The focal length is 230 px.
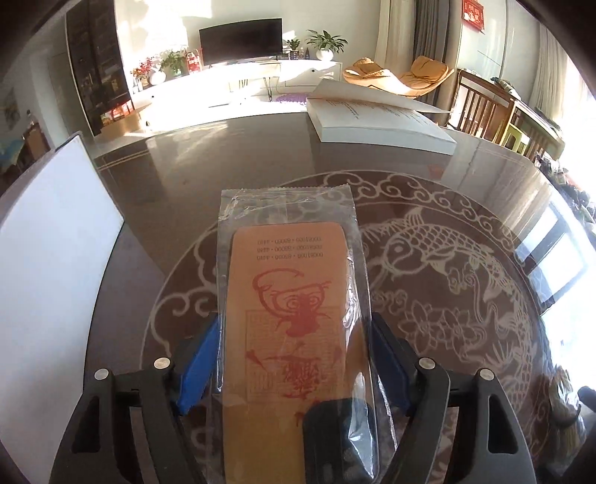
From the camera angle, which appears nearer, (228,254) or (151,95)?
(228,254)

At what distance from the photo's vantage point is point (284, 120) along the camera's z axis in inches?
11.22

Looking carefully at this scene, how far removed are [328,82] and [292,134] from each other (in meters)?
0.081

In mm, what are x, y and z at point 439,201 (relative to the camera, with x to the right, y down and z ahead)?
(140, -52, 179)

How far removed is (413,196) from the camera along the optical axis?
0.597 ft

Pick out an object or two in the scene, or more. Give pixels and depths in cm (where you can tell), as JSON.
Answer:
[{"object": "clear plastic packet", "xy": [289, 283]}, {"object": "open white book", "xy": [376, 119], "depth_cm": 22.7}, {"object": "white board", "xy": [47, 237]}]

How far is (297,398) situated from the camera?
8.2 cm

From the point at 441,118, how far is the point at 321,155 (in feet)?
7.686

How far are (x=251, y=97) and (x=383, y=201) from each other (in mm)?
2412

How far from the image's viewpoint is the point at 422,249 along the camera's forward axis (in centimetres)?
14.7

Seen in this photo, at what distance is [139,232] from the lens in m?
0.165

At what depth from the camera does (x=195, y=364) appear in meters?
0.072

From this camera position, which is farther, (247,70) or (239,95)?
(239,95)

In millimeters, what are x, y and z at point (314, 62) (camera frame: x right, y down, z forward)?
(234, -1991, 1709)

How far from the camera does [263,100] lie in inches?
73.30

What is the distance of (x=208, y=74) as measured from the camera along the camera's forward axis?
64.81 inches

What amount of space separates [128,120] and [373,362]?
2791 mm

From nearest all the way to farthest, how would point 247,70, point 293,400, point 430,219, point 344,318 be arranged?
point 293,400
point 344,318
point 430,219
point 247,70
